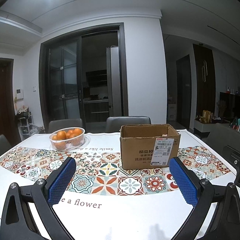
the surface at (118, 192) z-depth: 32.6 cm
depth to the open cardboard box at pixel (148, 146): 40.5 cm
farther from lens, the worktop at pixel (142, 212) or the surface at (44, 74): the surface at (44, 74)
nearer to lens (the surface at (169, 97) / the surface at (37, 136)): the surface at (37, 136)
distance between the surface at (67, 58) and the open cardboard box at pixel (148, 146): 197.0 cm
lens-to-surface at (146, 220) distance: 21.0 cm
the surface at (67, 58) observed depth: 161.0 cm
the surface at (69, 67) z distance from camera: 165.1 cm
